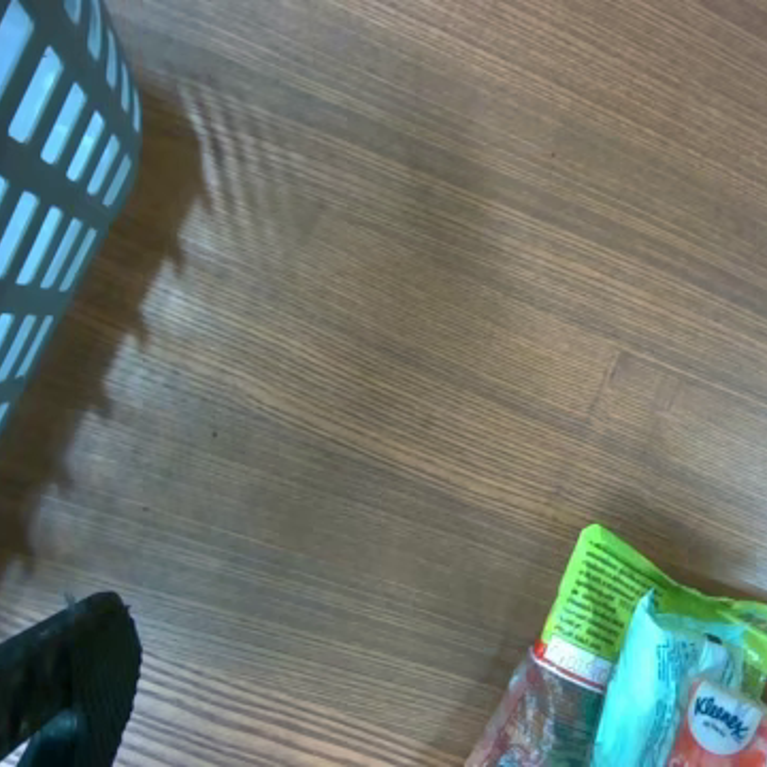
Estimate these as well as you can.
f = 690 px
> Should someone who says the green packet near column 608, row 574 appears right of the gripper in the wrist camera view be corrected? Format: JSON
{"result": "no"}
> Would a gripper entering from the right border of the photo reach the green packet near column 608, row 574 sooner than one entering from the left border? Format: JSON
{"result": "yes"}
